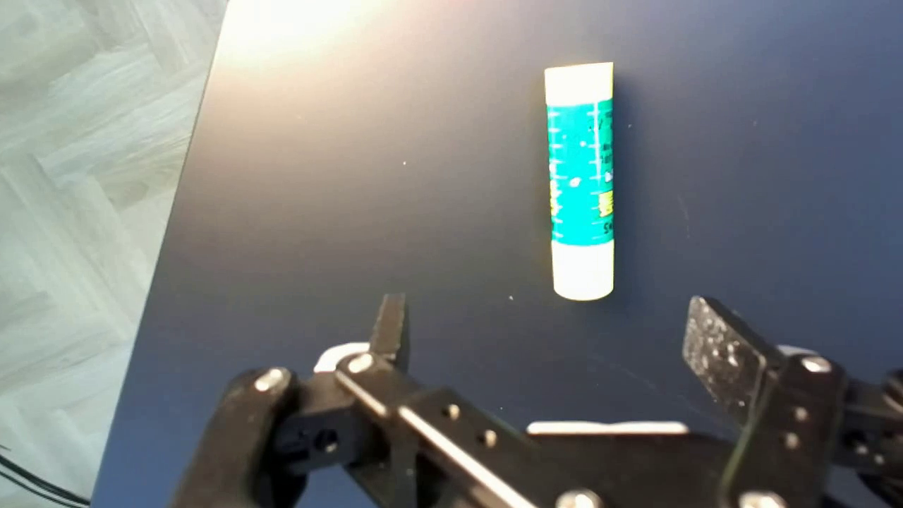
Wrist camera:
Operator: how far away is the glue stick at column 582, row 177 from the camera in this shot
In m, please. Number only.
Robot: 0.242
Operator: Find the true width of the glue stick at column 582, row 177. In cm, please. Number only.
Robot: 2.9
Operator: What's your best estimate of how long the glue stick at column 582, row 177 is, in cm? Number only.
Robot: 11.6
